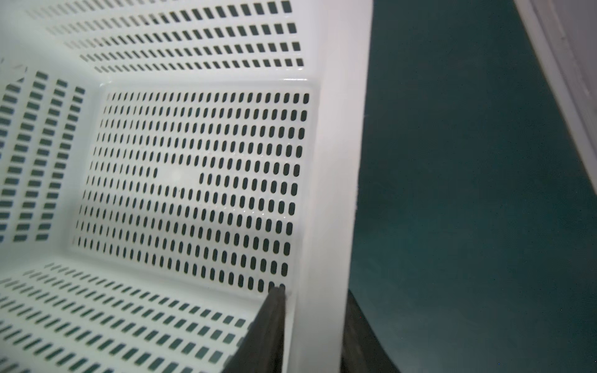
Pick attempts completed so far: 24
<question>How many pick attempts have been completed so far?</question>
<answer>So far, 24 pick attempts have been completed.</answer>
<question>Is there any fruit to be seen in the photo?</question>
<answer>No, there is no fruit in view.</answer>
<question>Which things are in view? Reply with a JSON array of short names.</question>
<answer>["white perforated plastic basket", "black gripper fingers", "dark green surface", "pale strip at the upper right"]</answer>
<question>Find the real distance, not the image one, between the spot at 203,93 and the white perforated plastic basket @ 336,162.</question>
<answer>190 mm</answer>
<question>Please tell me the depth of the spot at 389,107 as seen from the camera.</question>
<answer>188 mm</answer>
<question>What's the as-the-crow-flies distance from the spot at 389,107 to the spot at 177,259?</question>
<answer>229 mm</answer>
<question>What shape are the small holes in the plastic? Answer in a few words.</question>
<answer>Elongated with rounded ends</answer>
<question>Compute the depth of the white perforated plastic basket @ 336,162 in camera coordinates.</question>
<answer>70 mm</answer>
